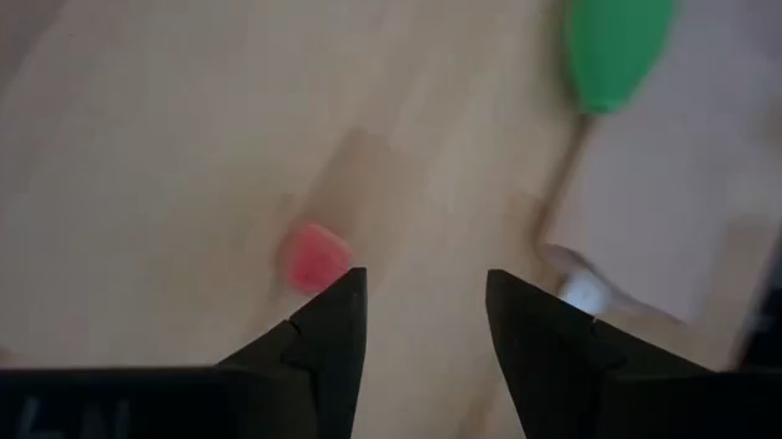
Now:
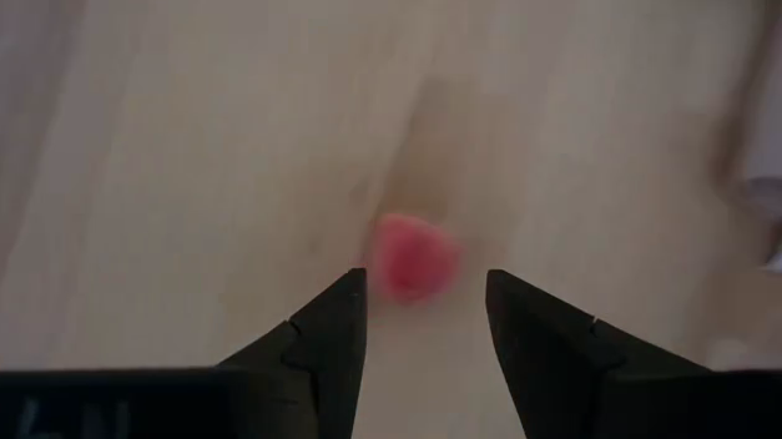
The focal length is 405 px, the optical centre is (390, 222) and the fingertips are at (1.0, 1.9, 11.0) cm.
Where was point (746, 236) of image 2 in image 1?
[543, 281]
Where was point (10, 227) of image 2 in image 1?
out of view
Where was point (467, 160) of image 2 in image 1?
[372, 194]
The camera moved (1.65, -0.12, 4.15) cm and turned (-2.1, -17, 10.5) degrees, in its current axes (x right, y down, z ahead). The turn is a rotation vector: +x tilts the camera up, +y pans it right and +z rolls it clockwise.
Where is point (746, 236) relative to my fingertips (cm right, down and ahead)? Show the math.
Match in image 1: (543, 281)
Lens distortion: small, but the shift is too small to rely on once the turn is undone
Depth ~ 15.7 cm
Right of the camera ~ 14.0 cm
Down from the camera ~ 0.5 cm
From the fingertips = (right, down, depth) - fingertips = (14.0, 0.5, 15.7) - (1.0, 1.9, 11.0) = (13.0, -1.4, 4.7) cm
Between the fingers? no
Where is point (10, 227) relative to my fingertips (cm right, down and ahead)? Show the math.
Match in image 1: out of view, so can't triangulate
Depth ~ 13.1 cm
Right of the camera ~ -12.5 cm
Down from the camera ~ 0.2 cm
From the fingertips = (right, down, depth) - fingertips = (-12.5, 0.2, 13.1) - (1.0, 1.9, 11.0) = (-13.5, -1.7, 2.1) cm
Between the fingers? no
